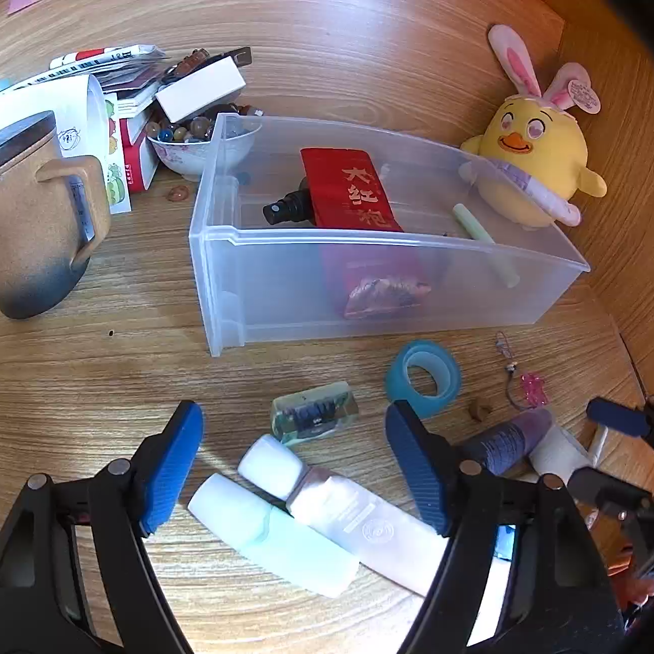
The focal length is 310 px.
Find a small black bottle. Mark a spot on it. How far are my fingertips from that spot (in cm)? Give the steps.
Where the fingertips would meet: at (293, 405), depth ≈ 13.1 cm
Small black bottle: at (290, 207), depth ≈ 19.4 cm
Forward = object depth - fingertip depth = 19.4 - 13.1 = 6.3 cm
Right of the fingertips ≈ -0.3 cm
Down from the fingertips ≈ -11.3 cm
Distance = √(forward² + right² + down²) = √(6.3² + (-0.3)² + (-11.3)²) = 12.9 cm
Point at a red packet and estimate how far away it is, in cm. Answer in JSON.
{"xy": [350, 191], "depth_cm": 19.2}
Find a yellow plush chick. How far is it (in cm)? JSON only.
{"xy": [536, 161], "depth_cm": 22.2}
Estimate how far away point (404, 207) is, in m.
0.271
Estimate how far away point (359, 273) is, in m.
0.125
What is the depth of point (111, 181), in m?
0.205
